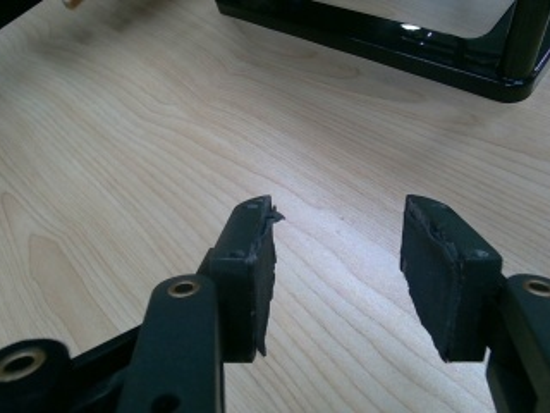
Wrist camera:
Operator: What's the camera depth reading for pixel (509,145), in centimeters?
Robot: It's roughly 18.7 cm from the lens.
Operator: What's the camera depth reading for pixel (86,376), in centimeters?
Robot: It's roughly 6.4 cm from the lens.
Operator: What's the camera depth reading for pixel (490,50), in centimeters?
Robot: It's roughly 20.8 cm from the lens.
